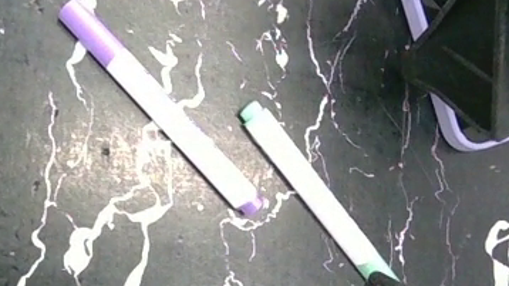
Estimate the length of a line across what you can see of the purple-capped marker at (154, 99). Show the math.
Physical size ≈ 12.2 cm
Edges: (66, 4), (257, 211)
Size in pixels = √((257 − 66)² + (211 − 4)²) = 282 px
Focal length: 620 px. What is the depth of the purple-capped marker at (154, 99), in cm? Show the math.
Depth = focal length × physical size ÷ size in pixels = 620 × 12.2 ÷ 282 = 26.8 cm
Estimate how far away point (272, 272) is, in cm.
28.9
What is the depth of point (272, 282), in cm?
28.8
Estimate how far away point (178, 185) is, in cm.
27.9
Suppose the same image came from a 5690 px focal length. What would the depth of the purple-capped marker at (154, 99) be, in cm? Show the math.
Depth = focal length × physical size ÷ size in pixels = 5690 × 12.2 ÷ 282 = 246.2 cm
